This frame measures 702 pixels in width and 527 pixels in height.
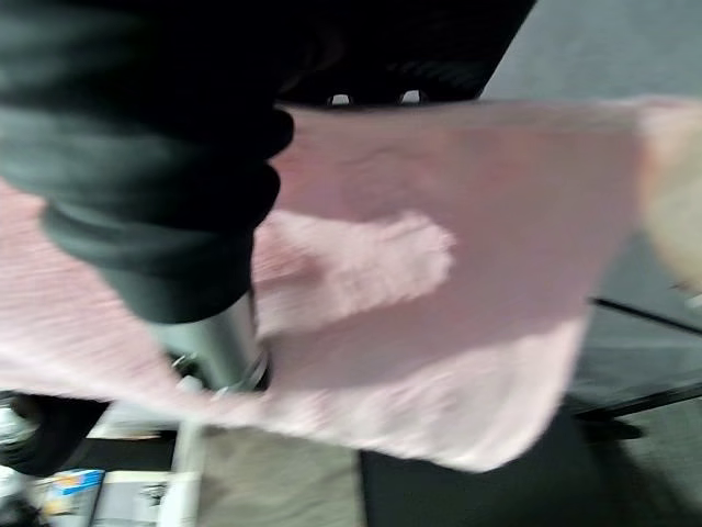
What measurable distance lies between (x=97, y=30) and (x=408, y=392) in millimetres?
133

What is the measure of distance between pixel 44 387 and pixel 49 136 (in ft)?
0.286

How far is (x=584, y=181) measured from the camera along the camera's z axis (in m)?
0.144

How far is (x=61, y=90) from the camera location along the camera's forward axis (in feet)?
0.157

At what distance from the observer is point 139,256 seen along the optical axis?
8.2 centimetres

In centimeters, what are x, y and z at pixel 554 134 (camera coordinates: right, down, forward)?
(8.9, -5.9, 14.0)

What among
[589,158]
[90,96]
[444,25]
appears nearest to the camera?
[90,96]

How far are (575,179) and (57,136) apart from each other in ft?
0.568

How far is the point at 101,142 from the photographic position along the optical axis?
0.065m

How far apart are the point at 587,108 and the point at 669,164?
43mm

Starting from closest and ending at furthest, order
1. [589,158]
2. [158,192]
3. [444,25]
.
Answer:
[158,192]
[444,25]
[589,158]

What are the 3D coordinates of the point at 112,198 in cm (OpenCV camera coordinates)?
(-4.5, -1.7, 7.1)

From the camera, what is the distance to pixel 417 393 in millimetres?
137

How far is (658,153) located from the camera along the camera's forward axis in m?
0.139

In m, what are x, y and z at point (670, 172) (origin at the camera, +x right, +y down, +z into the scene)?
(0.153, -0.048, 0.155)

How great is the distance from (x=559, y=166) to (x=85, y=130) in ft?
0.532

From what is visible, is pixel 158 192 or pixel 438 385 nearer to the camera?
pixel 158 192

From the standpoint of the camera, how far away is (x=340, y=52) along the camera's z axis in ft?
0.323

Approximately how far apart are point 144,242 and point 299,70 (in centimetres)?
5.1

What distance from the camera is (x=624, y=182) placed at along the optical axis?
141mm

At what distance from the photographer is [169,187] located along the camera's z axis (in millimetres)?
72

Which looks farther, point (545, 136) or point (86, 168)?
point (545, 136)

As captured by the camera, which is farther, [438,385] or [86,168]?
[438,385]
